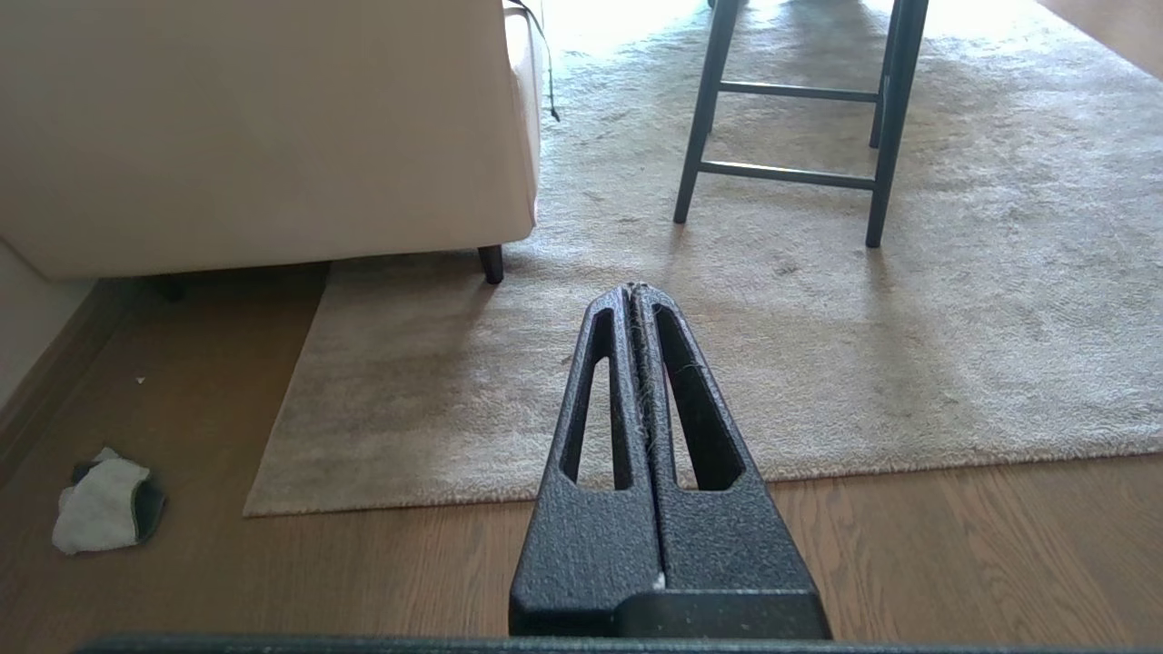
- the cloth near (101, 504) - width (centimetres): 14
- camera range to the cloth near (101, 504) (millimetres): 816
